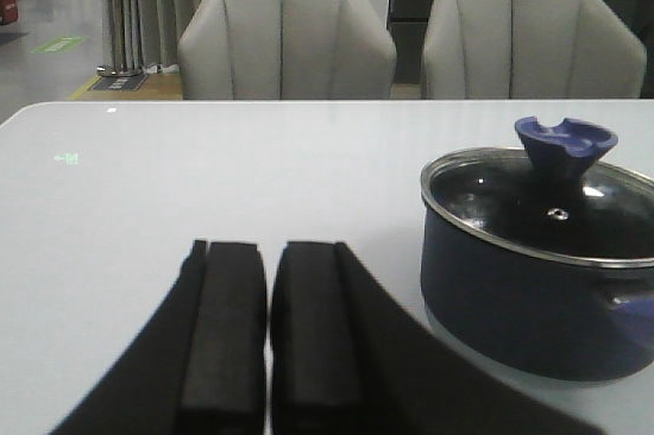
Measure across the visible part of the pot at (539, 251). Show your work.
Actual span ≈ 15.9 cm
Edges: (537, 123), (537, 373)
Span in pixels = 373 − 123 = 250 px
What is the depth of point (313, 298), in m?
0.096
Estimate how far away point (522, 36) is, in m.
1.349
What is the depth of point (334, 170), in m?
0.668
